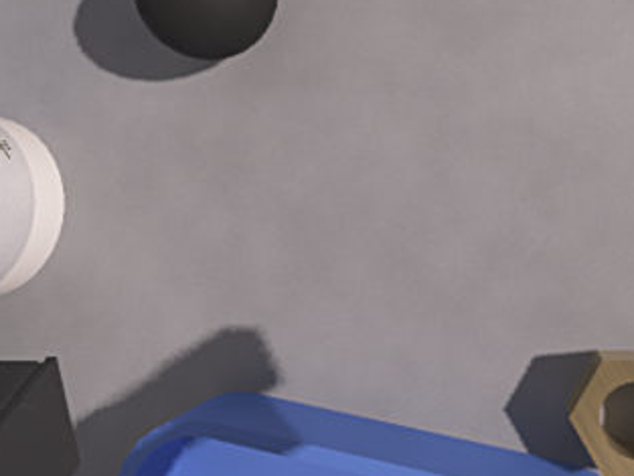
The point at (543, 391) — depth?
approx. 218 mm
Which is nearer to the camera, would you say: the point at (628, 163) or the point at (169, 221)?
the point at (628, 163)
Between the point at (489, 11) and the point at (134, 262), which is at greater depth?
the point at (134, 262)
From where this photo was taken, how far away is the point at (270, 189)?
approx. 242 mm
